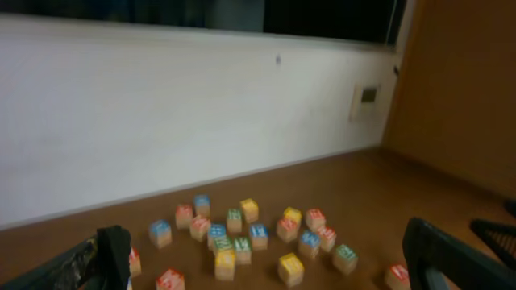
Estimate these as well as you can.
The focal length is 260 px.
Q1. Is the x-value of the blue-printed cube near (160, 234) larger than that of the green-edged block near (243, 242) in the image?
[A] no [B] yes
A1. [A] no

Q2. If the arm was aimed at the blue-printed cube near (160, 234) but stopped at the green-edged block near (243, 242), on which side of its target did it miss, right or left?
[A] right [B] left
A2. [A] right

